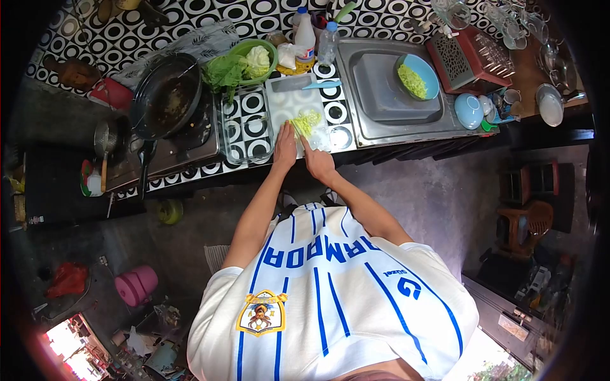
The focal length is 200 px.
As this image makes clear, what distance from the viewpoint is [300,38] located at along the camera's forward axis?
52.4 cm

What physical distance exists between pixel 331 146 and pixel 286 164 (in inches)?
8.28

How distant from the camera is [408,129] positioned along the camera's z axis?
2.298ft

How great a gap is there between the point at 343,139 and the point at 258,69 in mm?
397

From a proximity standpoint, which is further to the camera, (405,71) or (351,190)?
(405,71)

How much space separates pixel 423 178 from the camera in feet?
5.118

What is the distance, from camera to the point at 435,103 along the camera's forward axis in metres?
0.658

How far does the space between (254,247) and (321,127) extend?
49.0 centimetres

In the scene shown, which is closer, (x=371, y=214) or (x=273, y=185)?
(x=371, y=214)

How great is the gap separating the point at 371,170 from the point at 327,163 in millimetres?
1049

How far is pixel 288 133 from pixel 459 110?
0.839m

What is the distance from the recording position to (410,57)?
66.8 centimetres

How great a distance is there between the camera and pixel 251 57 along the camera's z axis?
616mm

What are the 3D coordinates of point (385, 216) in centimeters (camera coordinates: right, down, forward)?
(19.5, 7.7, 43.5)

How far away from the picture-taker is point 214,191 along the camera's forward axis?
1437 mm

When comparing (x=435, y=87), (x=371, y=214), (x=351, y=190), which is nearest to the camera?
(x=371, y=214)

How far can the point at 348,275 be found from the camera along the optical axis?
270 mm

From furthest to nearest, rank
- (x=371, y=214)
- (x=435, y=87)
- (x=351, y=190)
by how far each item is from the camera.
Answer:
1. (x=435, y=87)
2. (x=351, y=190)
3. (x=371, y=214)

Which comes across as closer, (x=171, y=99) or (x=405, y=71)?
(x=171, y=99)

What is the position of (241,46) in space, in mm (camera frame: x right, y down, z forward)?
(-241, -541, 594)

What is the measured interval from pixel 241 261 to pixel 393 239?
0.318 m

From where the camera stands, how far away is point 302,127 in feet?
2.247

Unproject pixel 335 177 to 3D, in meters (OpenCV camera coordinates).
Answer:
(0.090, -0.019, 0.555)
